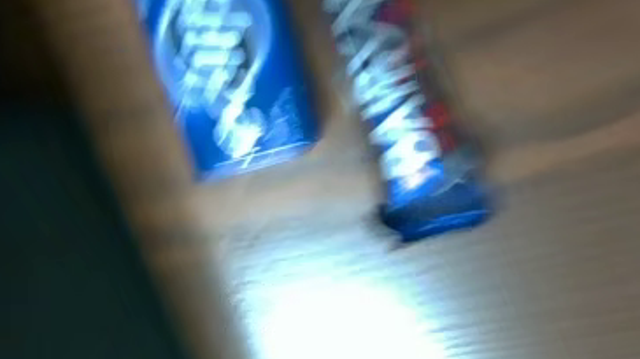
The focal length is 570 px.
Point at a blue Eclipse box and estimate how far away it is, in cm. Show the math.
Position in the image: (213, 9)
Opposite edges: (155, 64), (291, 24)
Size in the image = sqrt((291 - 155)**2 + (64 - 24)**2) = 142 px
Physical size ~ 4.1 cm
Distance from the camera = focal length * physical size / size in the image = 570 * 4.1 / 142 = 16.5 cm
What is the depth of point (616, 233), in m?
0.184
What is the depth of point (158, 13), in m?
0.156
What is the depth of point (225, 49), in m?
0.157
